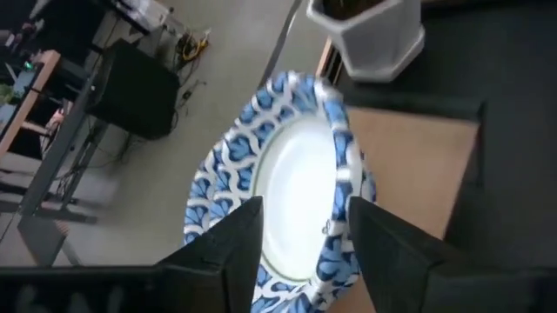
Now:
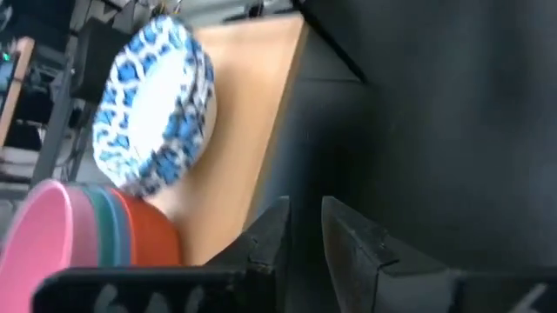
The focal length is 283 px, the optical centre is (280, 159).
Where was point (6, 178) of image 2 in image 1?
[0, 187]
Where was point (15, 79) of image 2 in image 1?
[33, 89]
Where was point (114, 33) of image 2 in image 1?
[140, 56]
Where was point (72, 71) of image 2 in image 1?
[92, 88]
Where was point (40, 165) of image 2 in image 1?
[39, 177]
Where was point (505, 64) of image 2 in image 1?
out of view
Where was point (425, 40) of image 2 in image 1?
out of view
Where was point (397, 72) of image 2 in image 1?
[533, 181]
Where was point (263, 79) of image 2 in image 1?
[412, 191]
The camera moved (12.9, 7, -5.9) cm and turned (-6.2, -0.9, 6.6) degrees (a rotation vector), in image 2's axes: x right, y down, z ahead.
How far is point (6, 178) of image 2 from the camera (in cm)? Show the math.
Match in image 1: (0, 187)
Lens distortion: small
Without the rotation = (0, 187) rotated by (6.2, 0.9, -6.6) degrees = (15, 187)
Parallax in x = 15 − 6 = 9 px, too small to triangulate
Depth ≈ 232.8 cm
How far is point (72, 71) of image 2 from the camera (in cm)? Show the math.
Match in image 1: (92, 88)
Lens distortion: small
Without the rotation = (92, 88) rotated by (6.2, 0.9, -6.6) degrees = (84, 78)
Parallax in x = 84 − 72 = 12 px
Pixels from centre = 84 − 280 = -196 px
Depth = (focal length × move right − pixels from centre × move ahead) ÷ parallax = (283 × 12.9 − (-196) × (-5.9)) ÷ 12 = (3650.7 − 1156.4) ÷ 12 = 2494.3 ÷ 12 = 207.9 cm
